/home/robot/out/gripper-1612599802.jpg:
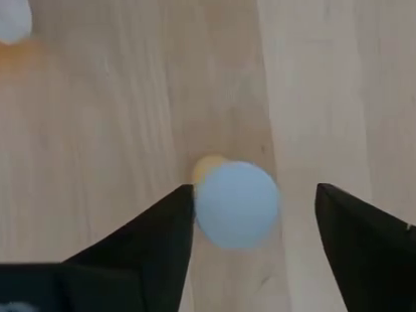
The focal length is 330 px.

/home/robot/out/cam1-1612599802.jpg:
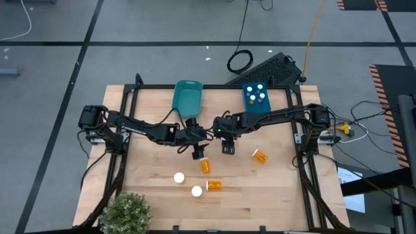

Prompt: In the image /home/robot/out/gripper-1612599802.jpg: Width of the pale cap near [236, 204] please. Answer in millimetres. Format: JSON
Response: {"estimate_mm": 26}

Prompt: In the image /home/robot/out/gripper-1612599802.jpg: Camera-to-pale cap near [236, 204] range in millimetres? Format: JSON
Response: {"estimate_mm": 98}

